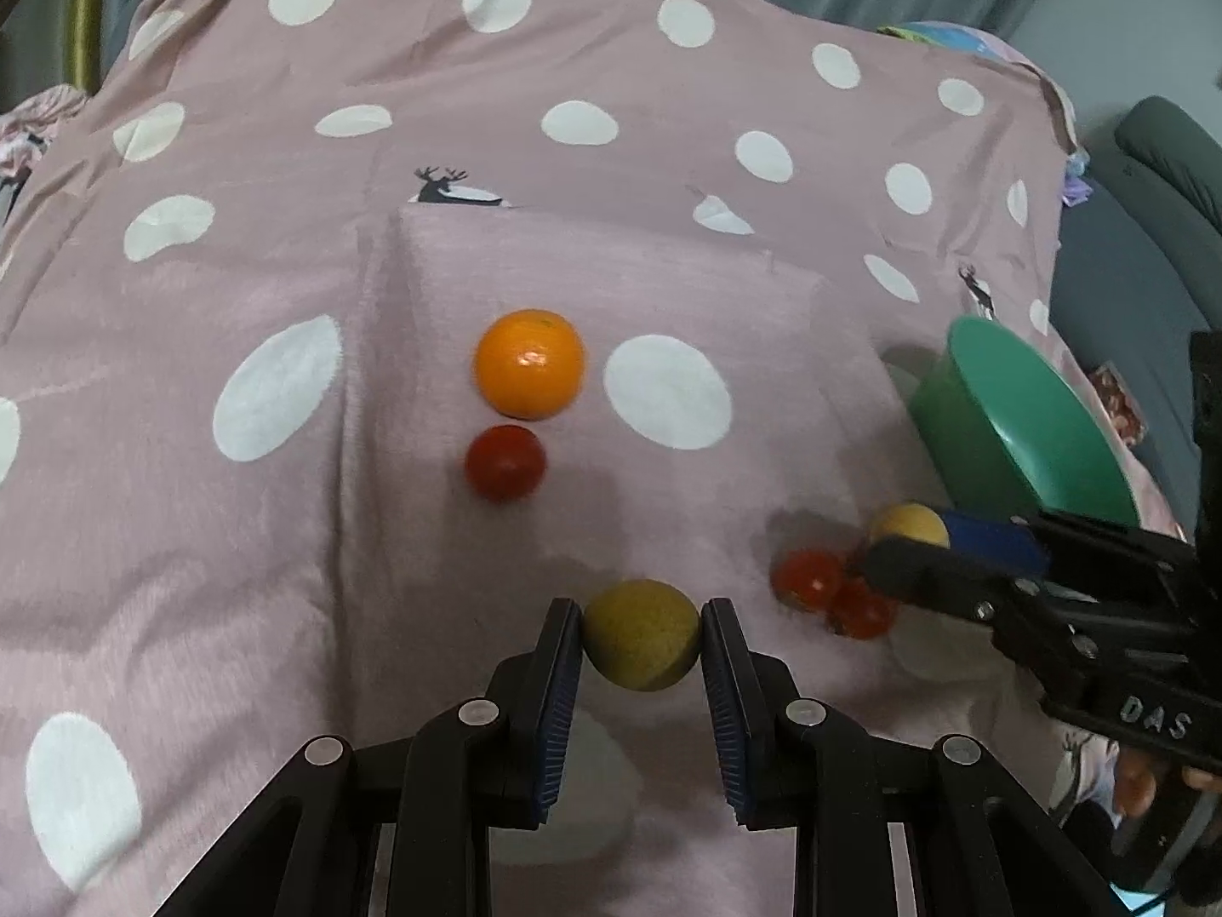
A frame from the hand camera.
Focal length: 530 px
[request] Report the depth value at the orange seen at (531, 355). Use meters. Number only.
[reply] 0.197
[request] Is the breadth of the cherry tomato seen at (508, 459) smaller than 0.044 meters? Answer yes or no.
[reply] yes
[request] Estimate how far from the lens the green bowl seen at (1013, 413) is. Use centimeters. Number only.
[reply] 33.9
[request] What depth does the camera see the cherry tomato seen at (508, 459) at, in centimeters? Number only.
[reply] 18.5
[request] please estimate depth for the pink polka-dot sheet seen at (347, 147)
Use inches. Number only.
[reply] 11.5
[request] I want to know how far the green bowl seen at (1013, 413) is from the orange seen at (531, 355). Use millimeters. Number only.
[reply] 366
